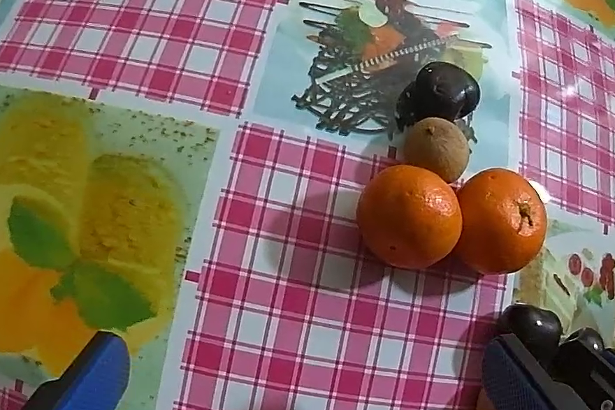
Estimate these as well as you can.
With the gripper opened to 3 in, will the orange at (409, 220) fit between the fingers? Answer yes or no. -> Yes.
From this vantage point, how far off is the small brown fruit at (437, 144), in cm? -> 15.0 cm.
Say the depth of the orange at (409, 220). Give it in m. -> 0.132 m.
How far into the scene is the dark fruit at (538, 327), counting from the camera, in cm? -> 14.3 cm.
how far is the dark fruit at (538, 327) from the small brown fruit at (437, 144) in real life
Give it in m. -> 0.081 m.
